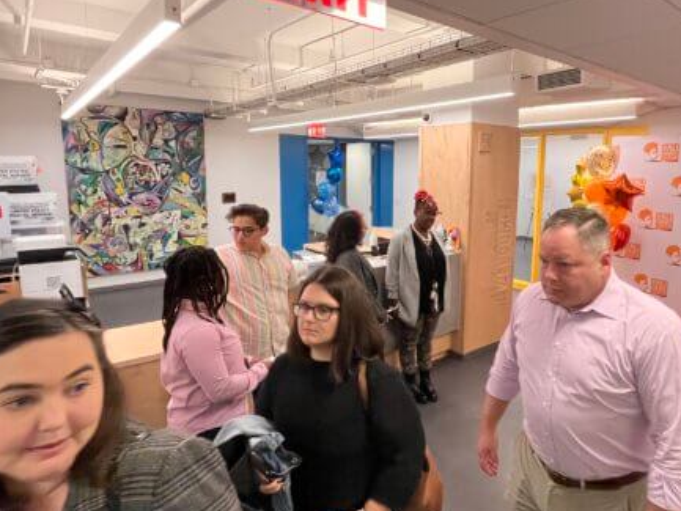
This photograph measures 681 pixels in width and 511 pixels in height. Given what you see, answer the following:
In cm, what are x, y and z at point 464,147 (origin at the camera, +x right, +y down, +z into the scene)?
(124, -106, 403)

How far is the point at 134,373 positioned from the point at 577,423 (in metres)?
2.25

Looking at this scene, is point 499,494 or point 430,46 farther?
point 430,46

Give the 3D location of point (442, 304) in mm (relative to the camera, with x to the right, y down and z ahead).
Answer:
(889, 400, 3575)

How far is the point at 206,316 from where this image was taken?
5.78 feet

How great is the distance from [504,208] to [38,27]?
16.7 feet

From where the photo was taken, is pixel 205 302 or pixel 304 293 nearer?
pixel 304 293

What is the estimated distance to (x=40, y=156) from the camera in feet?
23.4

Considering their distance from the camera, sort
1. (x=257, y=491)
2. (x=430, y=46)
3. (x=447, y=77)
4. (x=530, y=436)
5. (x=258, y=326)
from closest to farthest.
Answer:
(x=257, y=491)
(x=530, y=436)
(x=258, y=326)
(x=430, y=46)
(x=447, y=77)

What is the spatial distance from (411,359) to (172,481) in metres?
2.96

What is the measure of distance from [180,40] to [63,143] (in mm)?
3049

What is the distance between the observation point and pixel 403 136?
364 inches

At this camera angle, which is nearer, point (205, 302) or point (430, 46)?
point (205, 302)

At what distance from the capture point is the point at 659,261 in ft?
13.9

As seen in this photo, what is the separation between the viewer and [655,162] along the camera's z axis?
163 inches

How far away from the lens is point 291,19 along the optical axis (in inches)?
176

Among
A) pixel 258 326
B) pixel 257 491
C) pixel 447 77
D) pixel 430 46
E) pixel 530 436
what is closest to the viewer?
pixel 257 491

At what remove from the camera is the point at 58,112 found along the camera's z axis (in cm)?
710

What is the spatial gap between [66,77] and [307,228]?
500 centimetres

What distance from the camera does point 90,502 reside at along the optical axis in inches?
30.7

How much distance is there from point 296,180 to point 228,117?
185cm

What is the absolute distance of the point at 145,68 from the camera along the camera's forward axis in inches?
264

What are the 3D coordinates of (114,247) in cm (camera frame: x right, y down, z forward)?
(-355, -17, 784)
